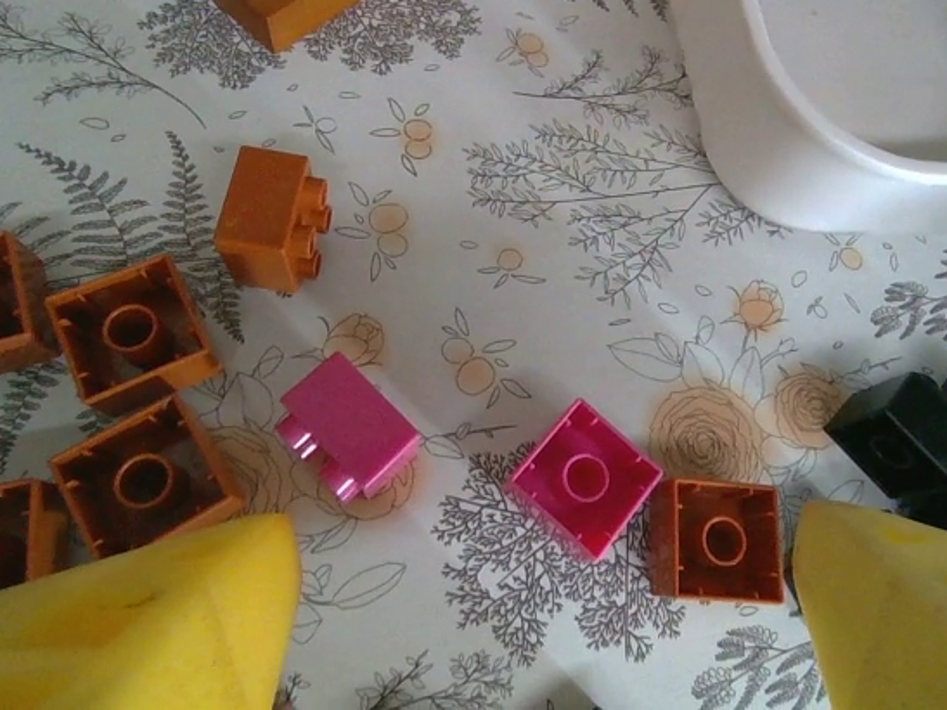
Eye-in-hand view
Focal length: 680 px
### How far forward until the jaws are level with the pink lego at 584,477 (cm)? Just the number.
7.7

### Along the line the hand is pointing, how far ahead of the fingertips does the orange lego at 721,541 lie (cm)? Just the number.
7.2

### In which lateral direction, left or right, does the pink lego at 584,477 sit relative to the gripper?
right

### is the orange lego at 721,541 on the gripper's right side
yep

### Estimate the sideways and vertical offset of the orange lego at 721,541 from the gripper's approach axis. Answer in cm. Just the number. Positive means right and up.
5.1, -7.5

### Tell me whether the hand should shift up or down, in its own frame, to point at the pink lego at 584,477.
down

